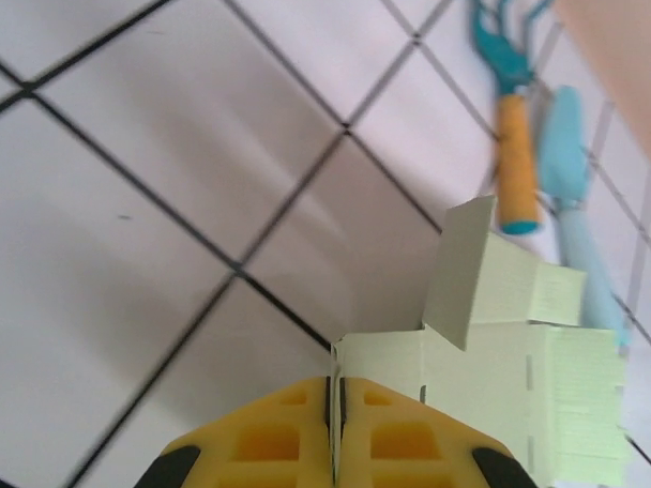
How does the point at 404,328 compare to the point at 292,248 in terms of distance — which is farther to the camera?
the point at 404,328

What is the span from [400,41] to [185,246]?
193 mm

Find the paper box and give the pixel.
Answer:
(503, 361)

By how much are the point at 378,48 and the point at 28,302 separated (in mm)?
222

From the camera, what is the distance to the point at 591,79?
41.7cm

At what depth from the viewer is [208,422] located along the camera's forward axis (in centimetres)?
16.1

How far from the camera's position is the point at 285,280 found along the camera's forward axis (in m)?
0.19

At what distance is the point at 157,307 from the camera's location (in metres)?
0.16

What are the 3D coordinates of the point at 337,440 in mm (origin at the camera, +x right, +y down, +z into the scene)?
(2, 30, 65)

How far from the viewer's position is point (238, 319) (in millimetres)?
175

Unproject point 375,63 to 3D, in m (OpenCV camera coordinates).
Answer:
(0.030, -0.107, 0.250)

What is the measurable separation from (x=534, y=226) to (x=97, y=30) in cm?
26.0

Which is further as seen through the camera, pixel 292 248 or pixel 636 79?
pixel 636 79

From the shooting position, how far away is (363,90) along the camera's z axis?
0.792ft

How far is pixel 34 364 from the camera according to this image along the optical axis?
13.6 centimetres

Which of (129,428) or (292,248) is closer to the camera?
(129,428)

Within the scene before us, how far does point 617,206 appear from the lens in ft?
1.29

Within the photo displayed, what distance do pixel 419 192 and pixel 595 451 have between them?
0.15 metres
